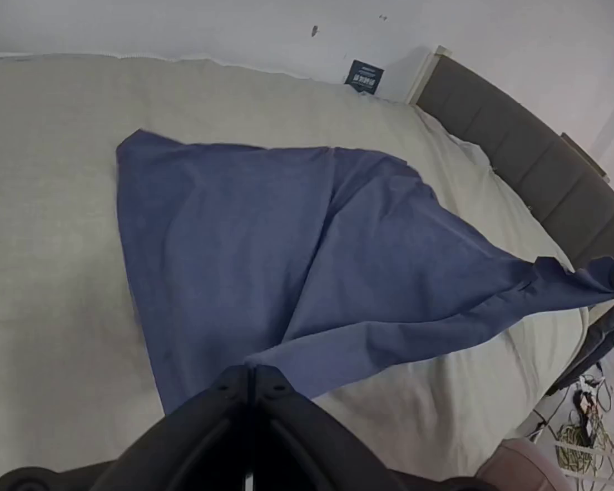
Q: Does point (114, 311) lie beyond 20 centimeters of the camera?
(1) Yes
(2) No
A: 1
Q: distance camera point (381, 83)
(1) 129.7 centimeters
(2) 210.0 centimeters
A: 1
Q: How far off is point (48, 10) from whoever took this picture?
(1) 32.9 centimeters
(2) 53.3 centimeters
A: 2
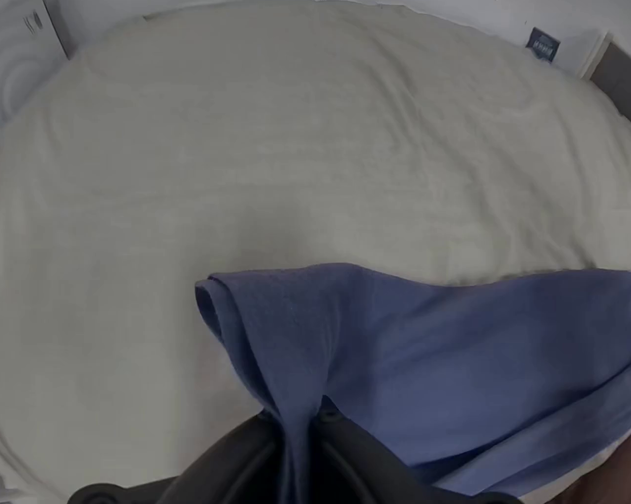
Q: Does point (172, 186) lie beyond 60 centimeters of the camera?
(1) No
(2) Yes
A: 1
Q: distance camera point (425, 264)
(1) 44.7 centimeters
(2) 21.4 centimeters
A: 2
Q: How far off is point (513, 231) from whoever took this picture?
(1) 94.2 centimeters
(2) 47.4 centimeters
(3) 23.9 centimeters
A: 3
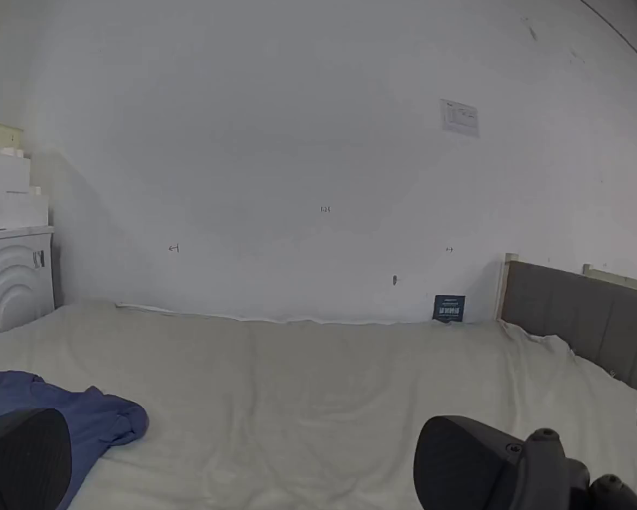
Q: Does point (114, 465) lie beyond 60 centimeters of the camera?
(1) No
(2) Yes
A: 1
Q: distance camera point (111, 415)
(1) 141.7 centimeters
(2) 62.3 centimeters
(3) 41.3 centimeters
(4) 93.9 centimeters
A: 3
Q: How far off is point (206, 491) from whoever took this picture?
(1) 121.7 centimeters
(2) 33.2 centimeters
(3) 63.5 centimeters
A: 2
